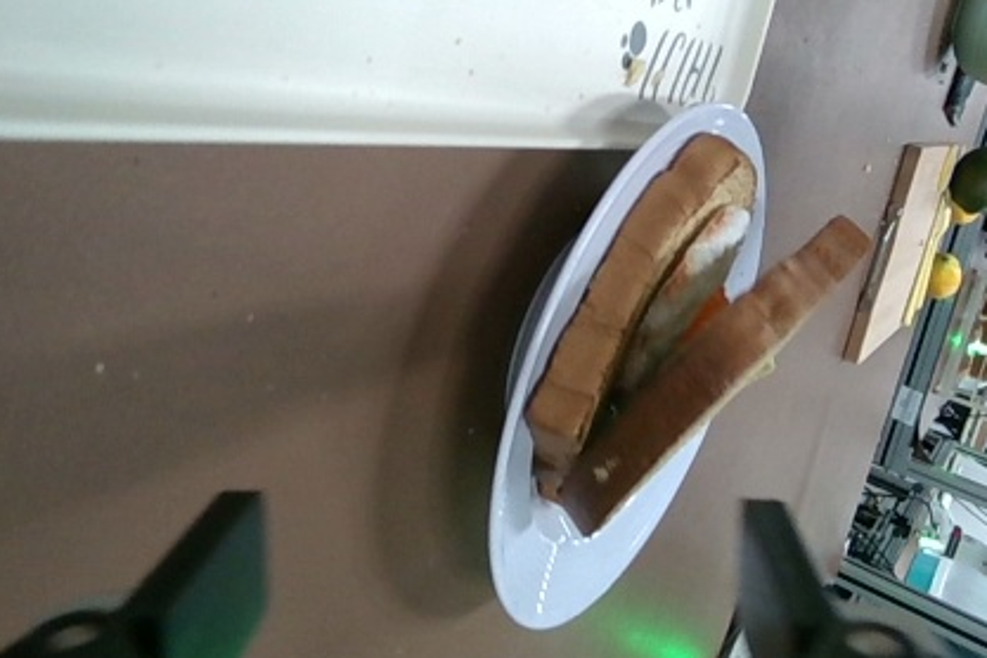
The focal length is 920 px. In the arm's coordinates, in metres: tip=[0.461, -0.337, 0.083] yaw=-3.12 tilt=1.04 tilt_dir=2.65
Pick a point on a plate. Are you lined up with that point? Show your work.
Plate: at (550, 571)
Spot straight below the gripper: (184, 379)
Gap right in the picture ≈ 0.109 m
Gap up in the picture ≈ -0.167 m
Picture right, in the arm's axes = (cos(yaw), sin(yaw)) = (cos(-3.12), sin(-3.12)) = (-1.000, -0.022)
Picture up, in the arm's axes = (-sin(yaw), cos(yaw)) = (0.022, -1.000)
Move = gap right × picture right + gap up × picture up = 0.109 × (-1.000, -0.022) + (-0.167) × (0.022, -1.000) = (-0.113, 0.165) m
Target = tip + move = (0.461, -0.337) + (-0.113, 0.165) = (0.348, -0.172) m
Distance to move = √((-0.113)² + 0.165²) = 0.200 m
Lined up (within 0.02 m)? 0.200 ≥ 0.02, so no
